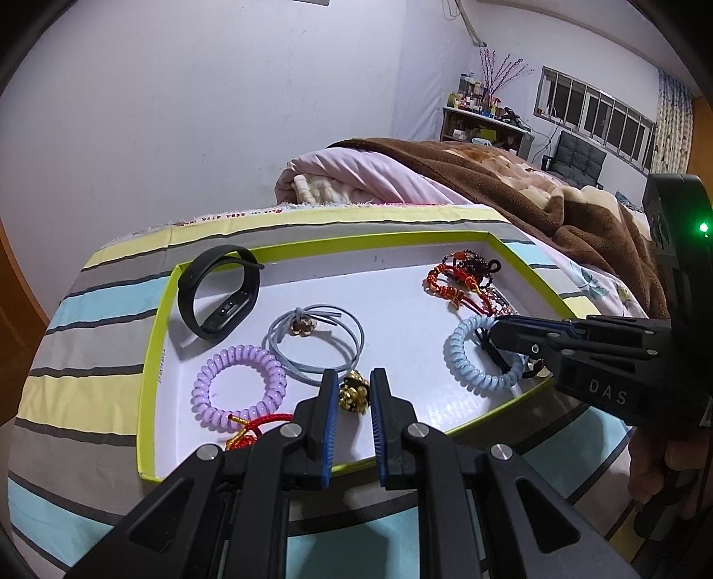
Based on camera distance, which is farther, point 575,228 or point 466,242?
point 575,228

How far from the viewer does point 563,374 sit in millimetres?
94

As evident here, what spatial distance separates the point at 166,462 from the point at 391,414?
107 millimetres

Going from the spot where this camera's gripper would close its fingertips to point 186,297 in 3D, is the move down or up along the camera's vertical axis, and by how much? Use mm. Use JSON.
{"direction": "up", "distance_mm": 40}

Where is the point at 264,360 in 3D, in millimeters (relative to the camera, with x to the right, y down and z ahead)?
(-50, 31, 149)

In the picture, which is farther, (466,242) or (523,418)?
(466,242)

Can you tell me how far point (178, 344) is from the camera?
5.98 inches

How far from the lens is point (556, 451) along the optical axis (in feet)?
0.383

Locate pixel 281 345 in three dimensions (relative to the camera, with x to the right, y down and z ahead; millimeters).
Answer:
(-44, 25, 165)

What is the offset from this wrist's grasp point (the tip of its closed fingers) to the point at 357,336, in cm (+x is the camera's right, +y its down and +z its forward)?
(0.3, -1.5, 4.5)

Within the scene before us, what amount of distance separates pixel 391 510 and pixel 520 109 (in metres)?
2.778

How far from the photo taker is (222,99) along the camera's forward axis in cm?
76.5

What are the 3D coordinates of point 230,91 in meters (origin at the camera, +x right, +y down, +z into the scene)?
(-0.490, -0.865, 0.765)

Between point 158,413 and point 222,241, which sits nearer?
point 158,413

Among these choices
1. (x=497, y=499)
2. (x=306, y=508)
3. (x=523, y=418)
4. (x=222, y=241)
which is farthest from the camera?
(x=222, y=241)

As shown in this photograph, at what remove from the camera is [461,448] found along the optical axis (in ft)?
0.226

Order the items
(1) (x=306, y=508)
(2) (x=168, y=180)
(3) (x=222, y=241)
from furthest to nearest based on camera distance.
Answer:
(2) (x=168, y=180) > (3) (x=222, y=241) > (1) (x=306, y=508)

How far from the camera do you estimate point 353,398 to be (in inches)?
5.36

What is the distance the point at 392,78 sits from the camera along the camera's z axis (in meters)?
1.257

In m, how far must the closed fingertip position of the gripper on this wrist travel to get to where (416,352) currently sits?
0.056

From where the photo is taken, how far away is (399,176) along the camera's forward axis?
473 millimetres

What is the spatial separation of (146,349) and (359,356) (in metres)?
0.149

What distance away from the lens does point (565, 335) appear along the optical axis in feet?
0.399

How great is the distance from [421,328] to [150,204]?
1.136 metres

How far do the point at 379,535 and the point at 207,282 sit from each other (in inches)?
7.67

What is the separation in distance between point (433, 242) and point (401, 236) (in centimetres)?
3.3

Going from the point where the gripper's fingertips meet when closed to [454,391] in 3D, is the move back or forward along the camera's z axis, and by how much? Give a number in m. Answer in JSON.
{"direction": "forward", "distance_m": 0.018}
